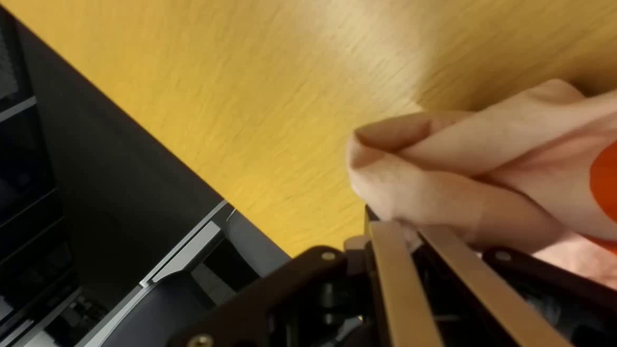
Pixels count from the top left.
### what depth is pixel (518, 1) at
Give it in cm.
13.4 centimetres

### the depth at the shirt seen at (507, 135)? Give it in cm.
13.6 centimetres

### Is pixel (130, 156) nearer the camera than pixel (5, 179), or is it the reverse?
Pixel (130, 156)

### Find the distance between pixel (151, 14) and the camera. Give it in cm.
25.0 centimetres

